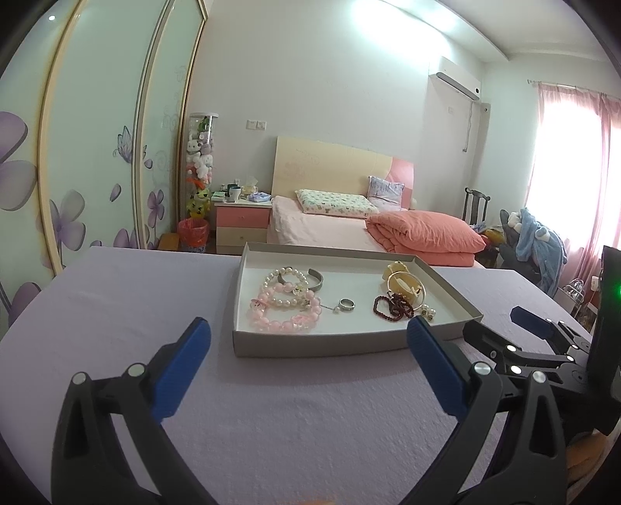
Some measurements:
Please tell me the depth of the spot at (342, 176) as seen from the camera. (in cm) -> 220.6 centimetres.
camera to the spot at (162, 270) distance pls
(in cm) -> 32.1 centimetres.
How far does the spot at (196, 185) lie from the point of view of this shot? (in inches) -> 71.7 inches.
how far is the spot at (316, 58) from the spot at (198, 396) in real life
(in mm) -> 2537 millimetres.
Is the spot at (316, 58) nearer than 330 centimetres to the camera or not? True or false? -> True.
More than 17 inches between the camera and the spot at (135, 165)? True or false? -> True.
